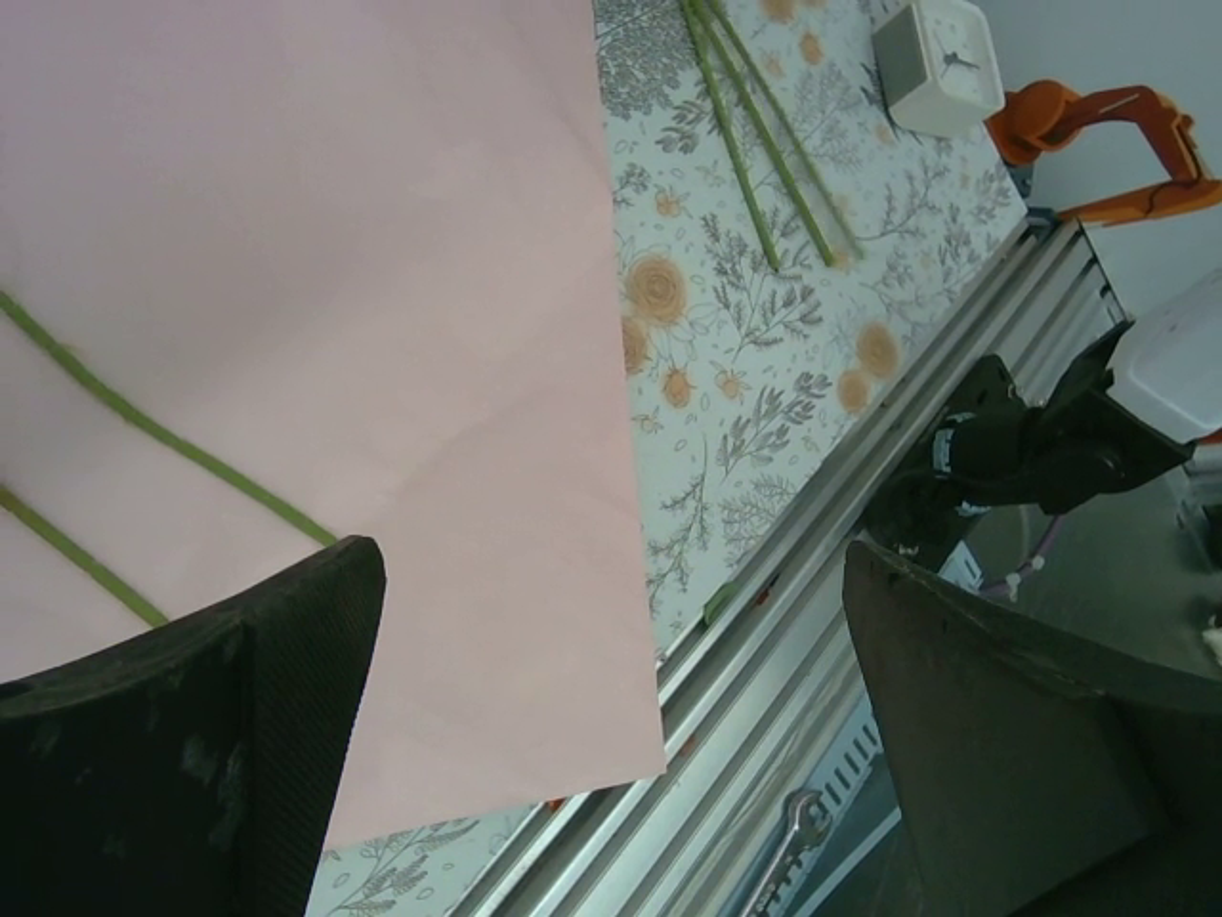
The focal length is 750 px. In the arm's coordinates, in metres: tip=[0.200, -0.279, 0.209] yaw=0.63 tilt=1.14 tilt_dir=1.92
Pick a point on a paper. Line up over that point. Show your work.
Paper: pixel (312, 224)
Spot straight below the gripper: (375, 580)
Error right in the picture: about -0.038 m
Error up in the picture: about 0.150 m
Picture right, in the arm's axes = (cos(yaw), sin(yaw)) = (cos(0.63), sin(0.63)) = (0.808, 0.589)
Picture up, in the arm's axes = (-sin(yaw), cos(yaw)) = (-0.589, 0.808)
Move = error right * picture right + error up * picture up = -0.038 * (0.808, 0.589) + 0.150 * (-0.589, 0.808) = (-0.119, 0.099) m
New position = tip + move = (0.200, -0.279) + (-0.119, 0.099) = (0.081, -0.180) m
Length of the move = sqrt((-0.119)^2 + 0.099^2) = 0.155 m
Already lined up (within 0.02 m)? 0.155 >= 0.02, so no
